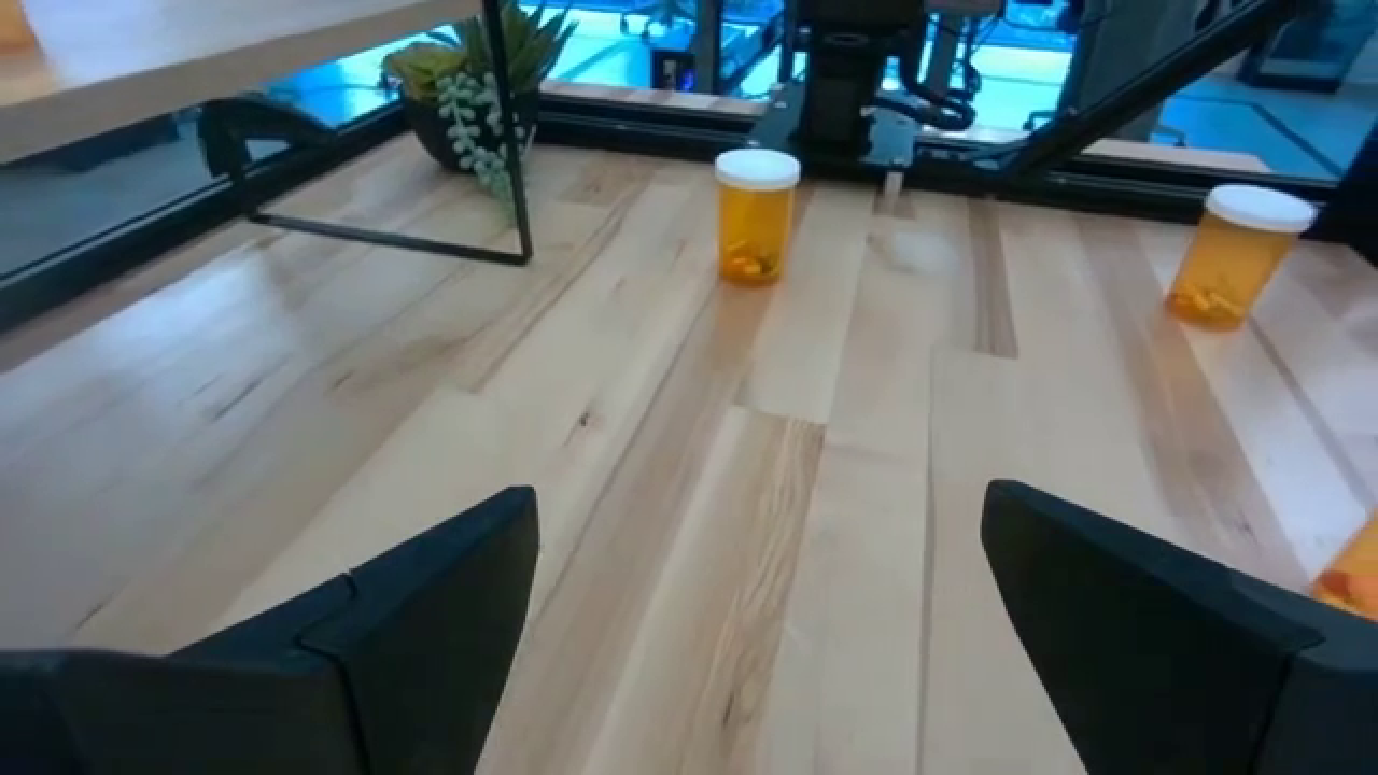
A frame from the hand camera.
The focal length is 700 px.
I'm about to grab the wide orange bottle. How wide is it? Report lengths in mm.
About 40 mm
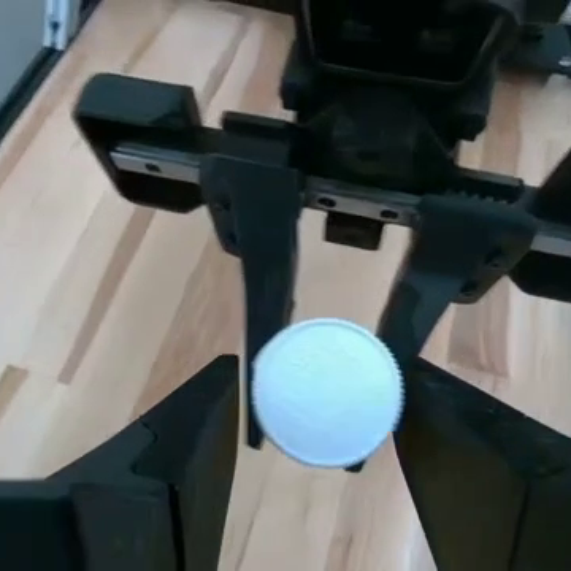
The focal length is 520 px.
I'm about to grab the white cap. How wide is it? Report lengths in mm.
About 27 mm
